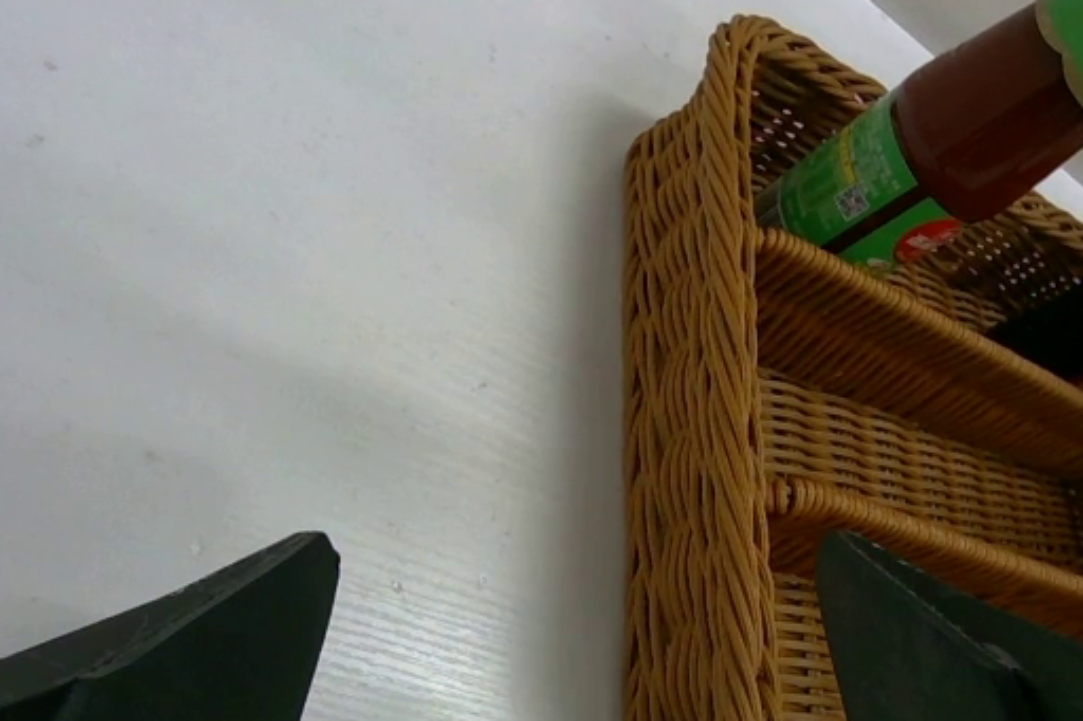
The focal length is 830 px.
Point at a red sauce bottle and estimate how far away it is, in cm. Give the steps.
Pixel: (997, 111)
Endpoints: (985, 32), (1074, 150)
Size in the image = √((1074 − 985)² + (150 − 32)²) = 148 px
Physical size ≈ 4.3 cm
Distance = focal length × physical size / size in the image = 830 × 4.3 / 148 = 24.1 cm
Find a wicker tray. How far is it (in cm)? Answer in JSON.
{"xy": [813, 396], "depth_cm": 32.4}
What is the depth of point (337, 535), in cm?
21.5
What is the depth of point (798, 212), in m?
0.288
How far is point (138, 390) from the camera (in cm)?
20.1
